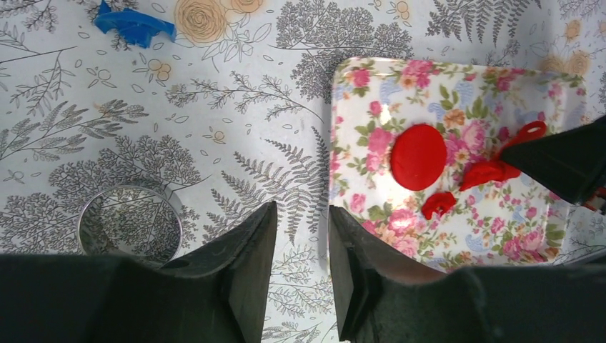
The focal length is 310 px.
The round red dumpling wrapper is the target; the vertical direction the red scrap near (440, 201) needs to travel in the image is up.
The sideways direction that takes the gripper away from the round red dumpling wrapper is left.
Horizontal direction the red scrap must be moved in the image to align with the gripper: left.
